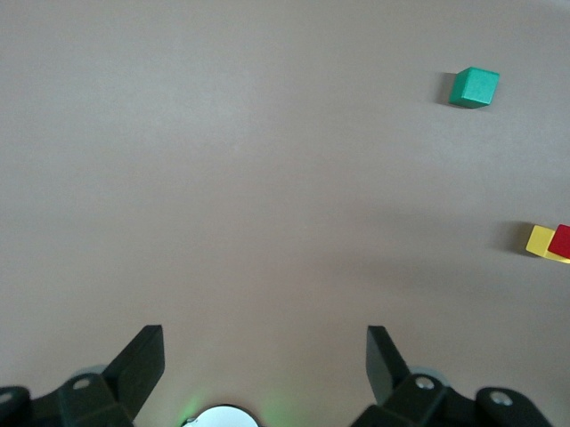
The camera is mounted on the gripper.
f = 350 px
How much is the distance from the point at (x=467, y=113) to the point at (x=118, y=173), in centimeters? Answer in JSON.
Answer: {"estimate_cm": 63}
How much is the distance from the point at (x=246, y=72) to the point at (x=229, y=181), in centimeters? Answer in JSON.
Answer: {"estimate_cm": 19}
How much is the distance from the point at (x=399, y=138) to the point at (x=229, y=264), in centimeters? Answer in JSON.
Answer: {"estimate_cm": 39}
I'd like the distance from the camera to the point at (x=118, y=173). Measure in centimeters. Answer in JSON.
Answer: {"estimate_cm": 63}
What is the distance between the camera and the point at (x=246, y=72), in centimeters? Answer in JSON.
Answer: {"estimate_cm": 59}
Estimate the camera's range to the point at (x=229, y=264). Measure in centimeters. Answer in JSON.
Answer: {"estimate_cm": 66}
